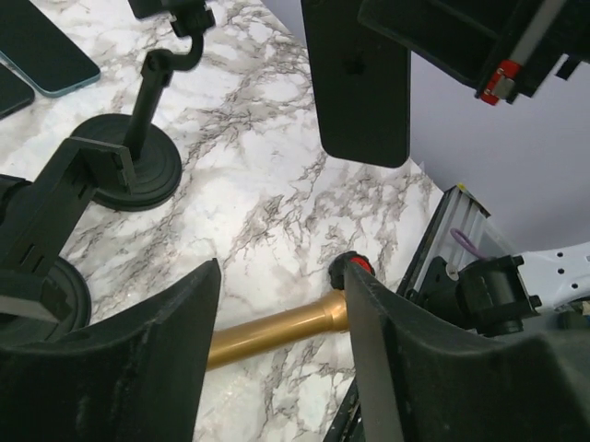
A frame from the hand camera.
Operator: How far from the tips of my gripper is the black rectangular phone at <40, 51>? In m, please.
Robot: 0.408 m
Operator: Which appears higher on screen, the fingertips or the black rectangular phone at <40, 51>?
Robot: the black rectangular phone at <40, 51>
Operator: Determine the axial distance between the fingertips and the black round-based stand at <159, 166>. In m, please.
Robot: 0.217 m
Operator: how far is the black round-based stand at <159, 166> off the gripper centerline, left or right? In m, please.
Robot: 0.143 m left
